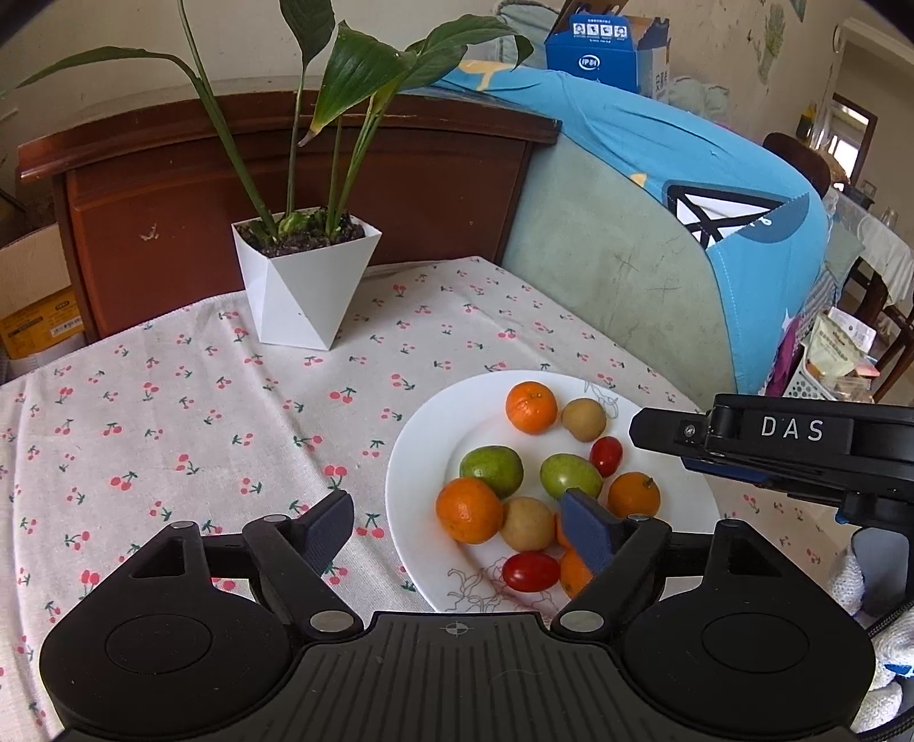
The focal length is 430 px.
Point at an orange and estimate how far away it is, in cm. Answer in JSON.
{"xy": [467, 510], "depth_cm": 18.7}
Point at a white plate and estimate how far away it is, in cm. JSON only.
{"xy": [419, 456], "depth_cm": 23.1}
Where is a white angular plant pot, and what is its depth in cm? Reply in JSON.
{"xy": [307, 285], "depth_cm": 25.7}
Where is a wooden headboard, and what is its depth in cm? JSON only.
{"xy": [278, 170], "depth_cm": 26.8}
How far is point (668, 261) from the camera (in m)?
0.35
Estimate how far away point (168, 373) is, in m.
0.25
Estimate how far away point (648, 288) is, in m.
0.38
